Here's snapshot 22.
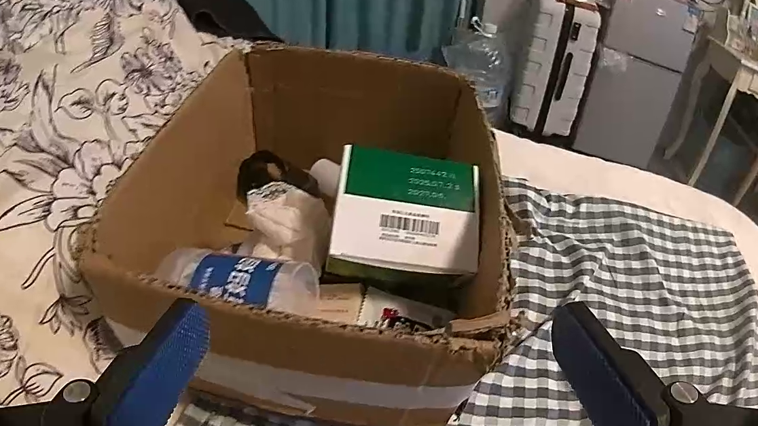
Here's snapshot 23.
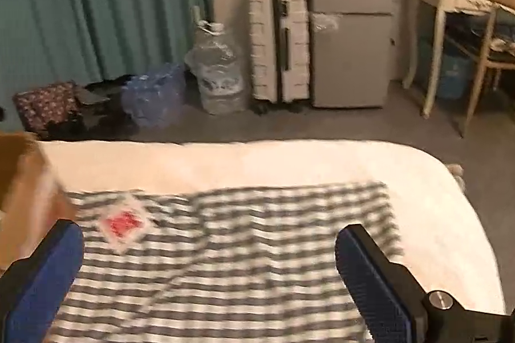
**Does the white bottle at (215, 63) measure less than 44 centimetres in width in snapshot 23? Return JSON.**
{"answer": true}

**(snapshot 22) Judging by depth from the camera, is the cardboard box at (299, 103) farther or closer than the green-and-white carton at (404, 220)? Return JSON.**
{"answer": "farther"}

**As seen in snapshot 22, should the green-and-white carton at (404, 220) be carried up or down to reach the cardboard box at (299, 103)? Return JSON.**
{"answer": "up"}

